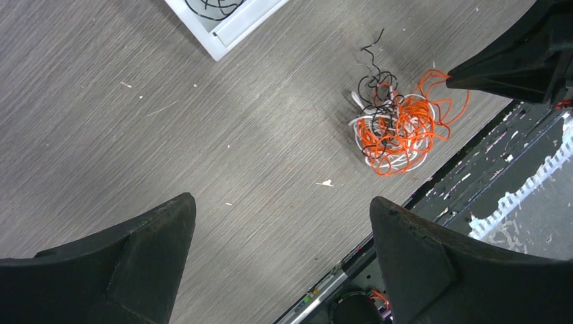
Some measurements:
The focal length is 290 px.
**Question:** Would the gripper still be short of the white rectangular plastic bin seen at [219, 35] after advancing 0.22 m in the direction it points?
1) No
2) Yes
**Answer:** 1

**Question:** How far left or right should I steer the arm to line up with the white rectangular plastic bin?
1) left 0.056 m
2) right 0.056 m
**Answer:** 1

